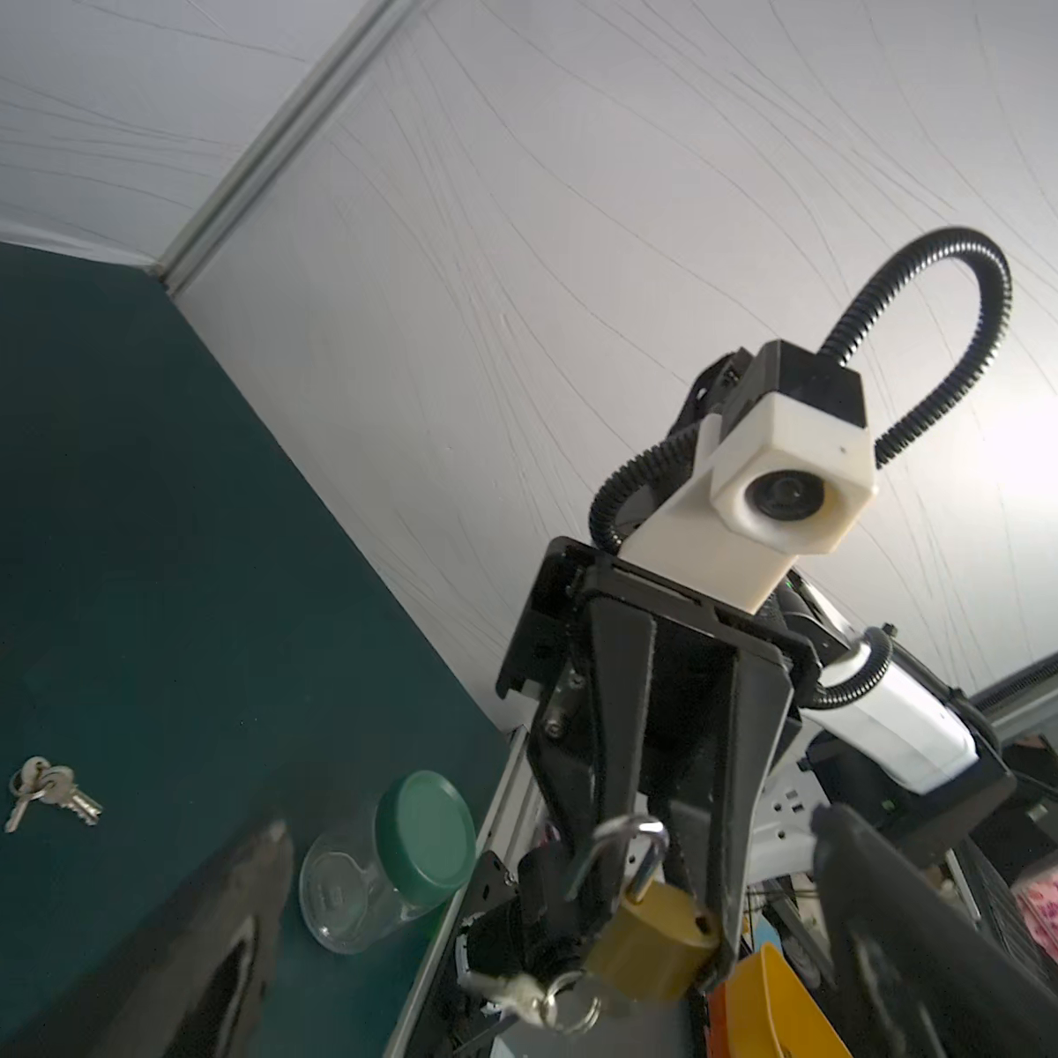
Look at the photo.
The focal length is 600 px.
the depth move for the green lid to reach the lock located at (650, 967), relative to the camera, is closer
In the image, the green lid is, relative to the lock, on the left.
